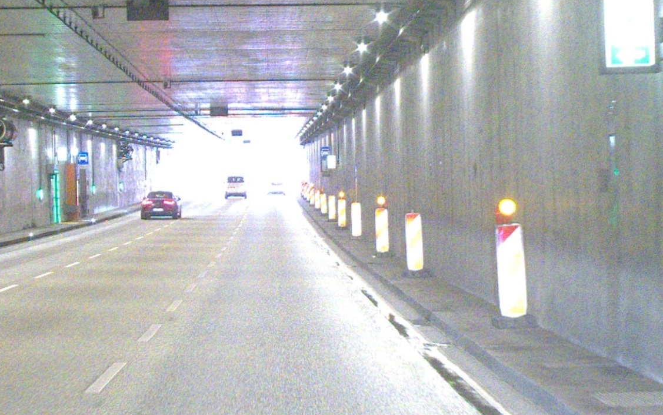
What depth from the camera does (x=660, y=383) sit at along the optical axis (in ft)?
53.0

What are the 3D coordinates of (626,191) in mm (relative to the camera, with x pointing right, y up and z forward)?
(2633, 143, 18076)

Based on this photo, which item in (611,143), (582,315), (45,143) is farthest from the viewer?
(45,143)

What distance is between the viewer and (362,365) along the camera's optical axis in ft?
64.1

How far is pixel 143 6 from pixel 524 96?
13.7 metres

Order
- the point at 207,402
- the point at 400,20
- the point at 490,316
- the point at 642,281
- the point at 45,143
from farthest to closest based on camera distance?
1. the point at 45,143
2. the point at 400,20
3. the point at 490,316
4. the point at 642,281
5. the point at 207,402

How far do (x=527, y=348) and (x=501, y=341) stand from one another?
119 cm

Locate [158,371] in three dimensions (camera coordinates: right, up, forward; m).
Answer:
(-1.61, -1.52, 18.75)

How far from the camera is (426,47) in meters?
41.3

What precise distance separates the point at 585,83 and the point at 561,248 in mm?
2762

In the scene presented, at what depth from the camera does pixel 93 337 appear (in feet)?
76.8

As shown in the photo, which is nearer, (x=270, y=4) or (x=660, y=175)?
(x=660, y=175)

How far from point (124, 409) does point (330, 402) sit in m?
1.73

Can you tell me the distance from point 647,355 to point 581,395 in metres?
1.73

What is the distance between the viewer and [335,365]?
64.3ft

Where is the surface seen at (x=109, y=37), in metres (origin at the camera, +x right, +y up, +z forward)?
(-4.99, 3.79, 45.16)

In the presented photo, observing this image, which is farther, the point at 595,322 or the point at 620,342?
the point at 595,322

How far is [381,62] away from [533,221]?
3220 centimetres

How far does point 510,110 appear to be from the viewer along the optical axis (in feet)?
89.1

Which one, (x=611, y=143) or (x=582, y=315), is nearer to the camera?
(x=611, y=143)

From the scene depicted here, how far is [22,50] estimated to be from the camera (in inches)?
1913

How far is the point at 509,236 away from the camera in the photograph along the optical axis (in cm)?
2743

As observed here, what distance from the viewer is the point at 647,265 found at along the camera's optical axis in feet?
55.7
